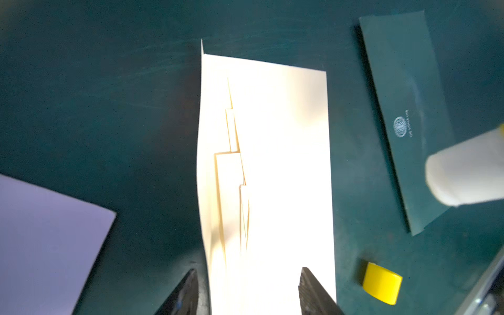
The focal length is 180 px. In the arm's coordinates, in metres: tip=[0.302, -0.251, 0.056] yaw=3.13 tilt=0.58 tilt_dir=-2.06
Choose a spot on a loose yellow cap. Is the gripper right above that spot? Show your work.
Loose yellow cap: at (381, 282)
Where the gripper would land: (233, 240)
Offset right in the picture ≈ 0.139 m
Offset up in the picture ≈ -0.048 m
Picture right, in the arm's axes = (cos(yaw), sin(yaw)) = (cos(3.13), sin(3.13)) = (-1.000, 0.012)
Picture up, in the arm's axes = (-sin(yaw), cos(yaw)) = (-0.012, -1.000)
Move = offset right × picture right + offset up × picture up = 0.139 × (-1.000, 0.012) + (-0.048) × (-0.012, -1.000) = (-0.138, 0.050) m
Goal = tip + move = (0.302, -0.251) + (-0.138, 0.050) = (0.164, -0.201) m
Distance to move = √((-0.138)² + 0.050²) = 0.147 m
Lined up (within 0.02 m)? 0.147 ≥ 0.02, so no
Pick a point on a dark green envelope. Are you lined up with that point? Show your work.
Dark green envelope: at (409, 108)
Where the gripper would land: (233, 240)
Offset right in the picture ≈ 0.198 m
Offset up in the picture ≈ 0.114 m
Picture right, in the arm's axes = (cos(yaw), sin(yaw)) = (cos(3.13), sin(3.13)) = (-1.000, 0.012)
Picture up, in the arm's axes = (-sin(yaw), cos(yaw)) = (-0.012, -1.000)
Move = offset right × picture right + offset up × picture up = 0.198 × (-1.000, 0.012) + 0.114 × (-0.012, -1.000) = (-0.199, -0.112) m
Goal = tip + move = (0.302, -0.251) + (-0.199, -0.112) = (0.103, -0.363) m
Distance to move = √((-0.199)² + (-0.112)²) = 0.228 m
Lined up (within 0.02 m)? 0.228 ≥ 0.02, so no
